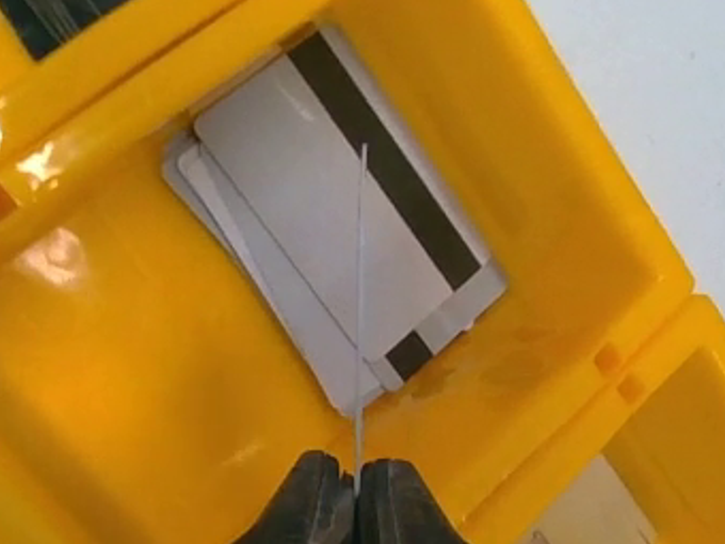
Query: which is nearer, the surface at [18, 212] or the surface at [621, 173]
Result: the surface at [18, 212]
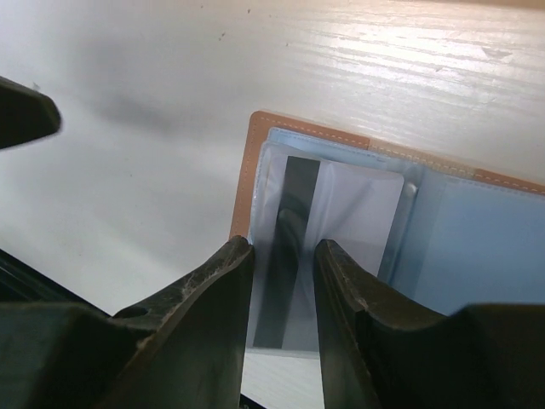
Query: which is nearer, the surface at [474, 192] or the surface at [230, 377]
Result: the surface at [230, 377]
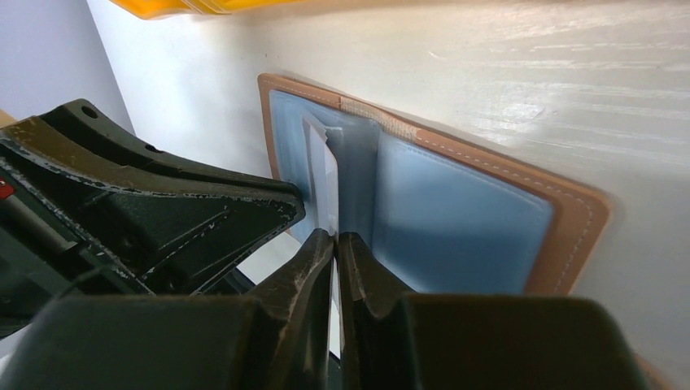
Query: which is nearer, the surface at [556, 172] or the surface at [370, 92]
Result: the surface at [556, 172]
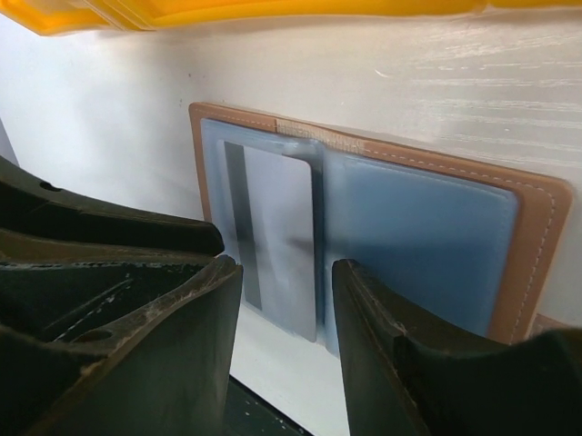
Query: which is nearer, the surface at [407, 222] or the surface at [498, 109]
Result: the surface at [498, 109]
